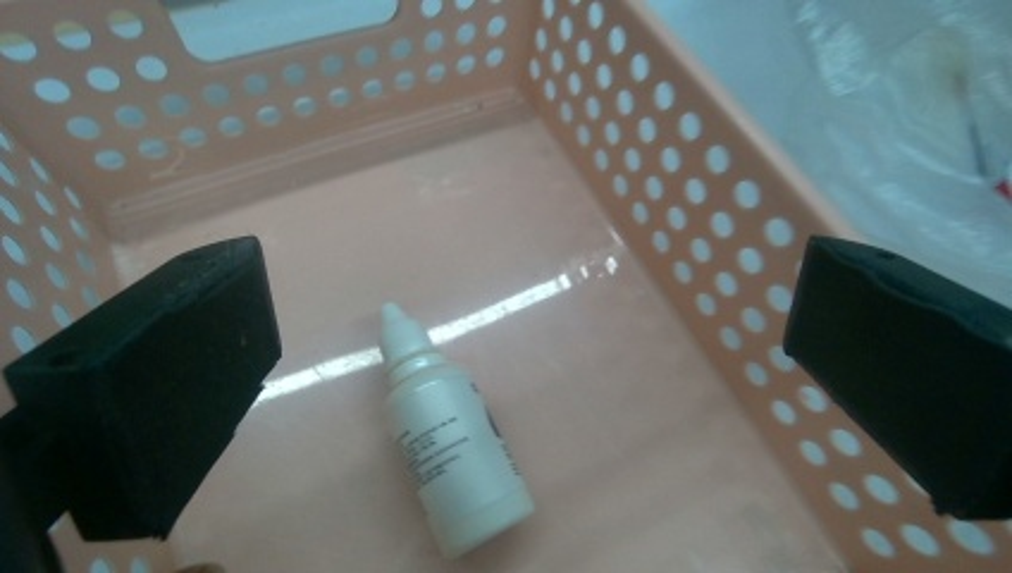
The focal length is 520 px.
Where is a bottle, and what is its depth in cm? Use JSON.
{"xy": [473, 488], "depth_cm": 14.8}
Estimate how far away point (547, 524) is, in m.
0.172
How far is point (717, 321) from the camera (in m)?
0.188
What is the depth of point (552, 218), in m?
0.227
